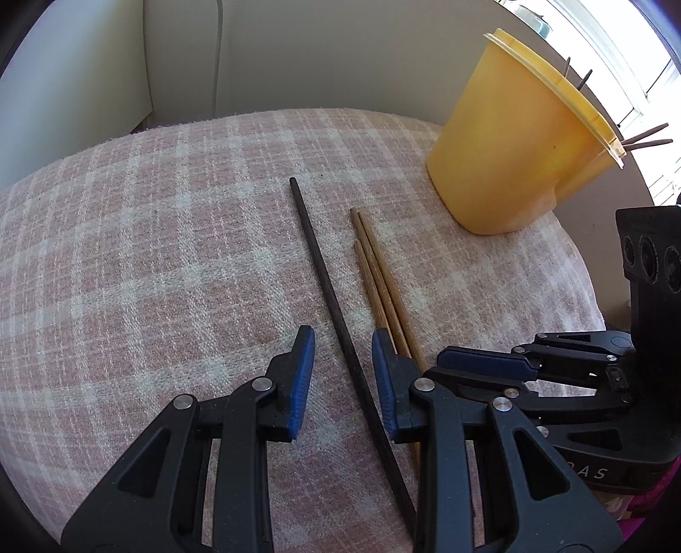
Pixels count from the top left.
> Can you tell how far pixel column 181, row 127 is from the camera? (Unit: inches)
5.2 in
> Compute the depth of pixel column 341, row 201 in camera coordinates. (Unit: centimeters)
14.3 cm
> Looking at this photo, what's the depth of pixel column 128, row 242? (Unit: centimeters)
9.4 cm
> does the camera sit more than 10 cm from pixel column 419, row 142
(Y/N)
Y
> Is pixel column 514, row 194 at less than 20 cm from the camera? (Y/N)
Y
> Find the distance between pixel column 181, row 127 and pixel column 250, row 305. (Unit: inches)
5.2 in
